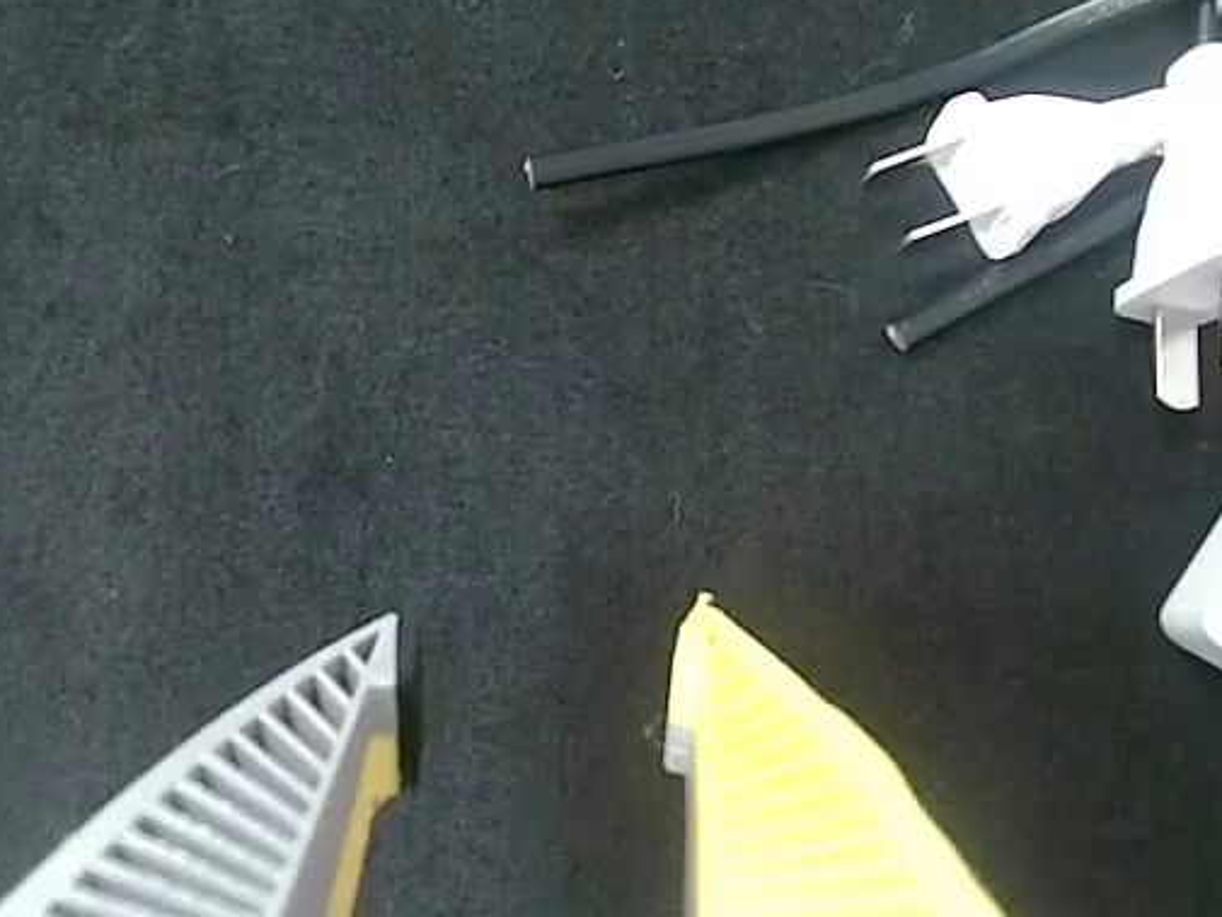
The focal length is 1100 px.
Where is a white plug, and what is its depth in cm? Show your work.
Pixel: (1199, 272)
Endpoints: (1189, 52), (1189, 410)
Apparent size = 410 - 52 = 358 px
True size ≈ 5.3 cm
Distance from the camera = focal length * true size / apparent size = 1100 * 5.3 / 358 = 16.3 cm
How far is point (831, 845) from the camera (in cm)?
8.8
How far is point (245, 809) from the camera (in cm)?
9.9
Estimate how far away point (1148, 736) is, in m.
0.152
